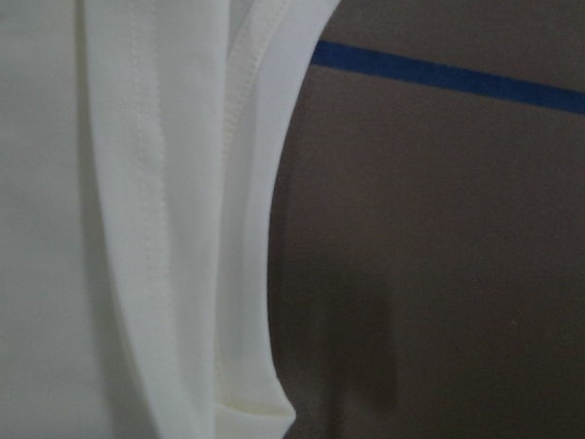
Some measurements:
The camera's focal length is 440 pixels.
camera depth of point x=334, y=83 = 0.169 meters
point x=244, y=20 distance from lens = 0.148 meters
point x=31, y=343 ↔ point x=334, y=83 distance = 0.135 meters
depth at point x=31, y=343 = 0.135 meters
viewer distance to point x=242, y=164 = 0.149 meters
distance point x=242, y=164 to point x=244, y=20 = 0.048 meters
